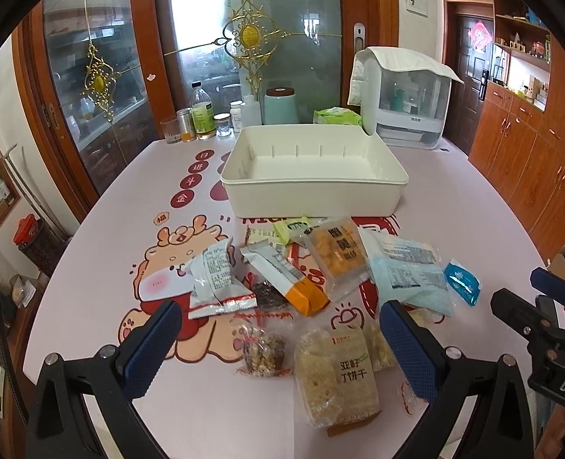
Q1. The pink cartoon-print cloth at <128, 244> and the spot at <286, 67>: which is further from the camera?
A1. the spot at <286, 67>

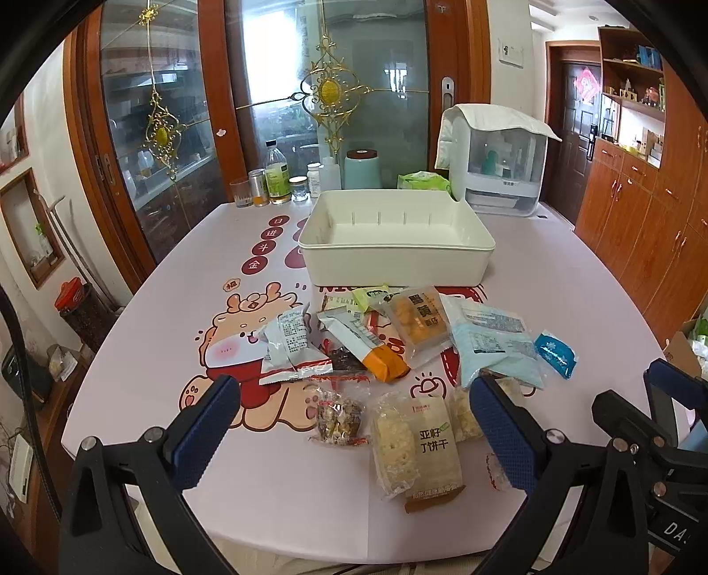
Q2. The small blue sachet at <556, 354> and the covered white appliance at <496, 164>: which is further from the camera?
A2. the covered white appliance

